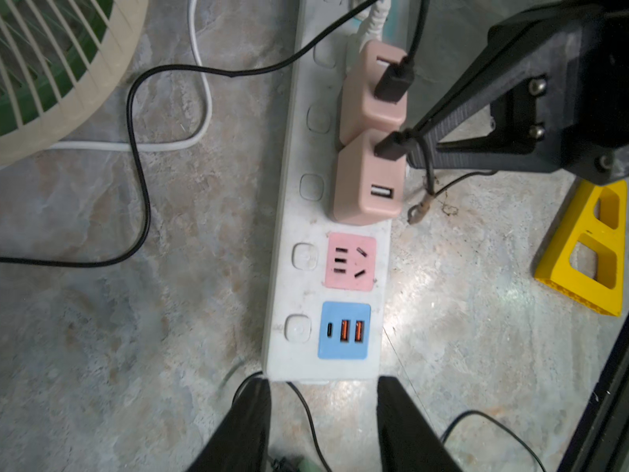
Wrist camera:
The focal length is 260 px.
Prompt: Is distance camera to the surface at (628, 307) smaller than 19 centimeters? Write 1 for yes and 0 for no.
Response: 0

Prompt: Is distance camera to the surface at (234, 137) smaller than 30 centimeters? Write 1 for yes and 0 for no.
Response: 1

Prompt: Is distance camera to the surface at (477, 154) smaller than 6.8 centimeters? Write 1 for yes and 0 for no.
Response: 0

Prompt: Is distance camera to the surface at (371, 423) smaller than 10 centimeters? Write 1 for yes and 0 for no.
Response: 0

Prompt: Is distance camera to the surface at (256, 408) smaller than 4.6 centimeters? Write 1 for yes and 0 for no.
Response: 0

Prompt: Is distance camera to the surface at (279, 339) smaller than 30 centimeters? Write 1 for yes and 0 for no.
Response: 1

